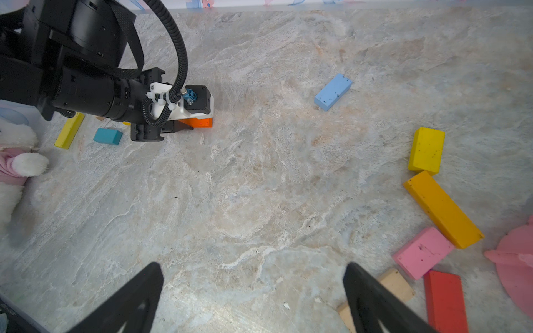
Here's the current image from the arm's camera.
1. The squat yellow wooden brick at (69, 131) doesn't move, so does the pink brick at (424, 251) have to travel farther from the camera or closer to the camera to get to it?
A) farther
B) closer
A)
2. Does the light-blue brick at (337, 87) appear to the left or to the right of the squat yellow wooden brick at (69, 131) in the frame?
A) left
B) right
B)
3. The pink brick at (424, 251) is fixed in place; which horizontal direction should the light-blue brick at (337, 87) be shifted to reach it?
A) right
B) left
A)
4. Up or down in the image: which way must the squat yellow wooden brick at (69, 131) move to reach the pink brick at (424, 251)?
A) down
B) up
A)
